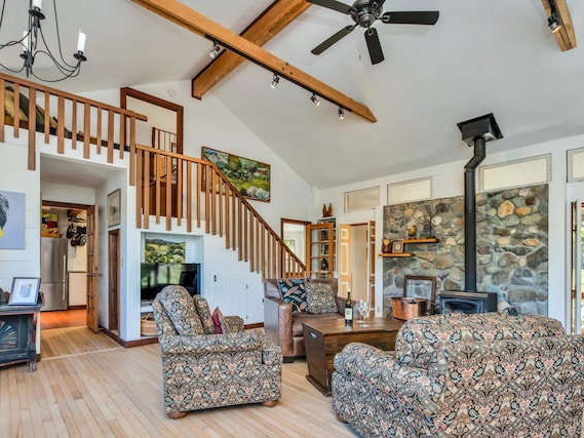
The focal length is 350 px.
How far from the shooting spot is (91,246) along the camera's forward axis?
6164 millimetres

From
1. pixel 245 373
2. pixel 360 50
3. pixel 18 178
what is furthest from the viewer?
pixel 360 50

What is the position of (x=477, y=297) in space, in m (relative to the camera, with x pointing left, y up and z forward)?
(-2.61, -1.11, 5.02)

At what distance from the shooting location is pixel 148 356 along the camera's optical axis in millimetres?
4361

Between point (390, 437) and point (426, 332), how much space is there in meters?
0.75

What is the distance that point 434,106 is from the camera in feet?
17.2

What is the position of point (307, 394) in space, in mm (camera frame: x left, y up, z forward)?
(-138, -1609, 3210)

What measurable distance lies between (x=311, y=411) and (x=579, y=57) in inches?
183

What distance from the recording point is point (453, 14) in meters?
4.03

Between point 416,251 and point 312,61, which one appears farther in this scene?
point 416,251

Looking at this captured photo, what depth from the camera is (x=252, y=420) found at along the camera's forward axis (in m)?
2.70

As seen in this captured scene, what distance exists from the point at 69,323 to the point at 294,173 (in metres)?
5.62

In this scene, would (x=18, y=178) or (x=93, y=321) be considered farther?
(x=93, y=321)

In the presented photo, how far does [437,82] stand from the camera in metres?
4.88

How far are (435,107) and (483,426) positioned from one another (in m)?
4.47

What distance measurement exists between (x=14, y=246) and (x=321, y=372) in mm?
3745

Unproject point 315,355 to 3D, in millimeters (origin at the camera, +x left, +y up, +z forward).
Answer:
(-227, -1327, 3406)

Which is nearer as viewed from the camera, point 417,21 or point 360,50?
point 417,21

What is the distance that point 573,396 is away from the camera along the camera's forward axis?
7.10 feet

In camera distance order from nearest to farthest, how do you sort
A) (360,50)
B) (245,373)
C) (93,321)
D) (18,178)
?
(245,373) < (18,178) < (360,50) < (93,321)

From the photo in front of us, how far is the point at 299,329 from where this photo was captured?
4177 millimetres

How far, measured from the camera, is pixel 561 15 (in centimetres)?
335

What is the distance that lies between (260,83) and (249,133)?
5.25ft
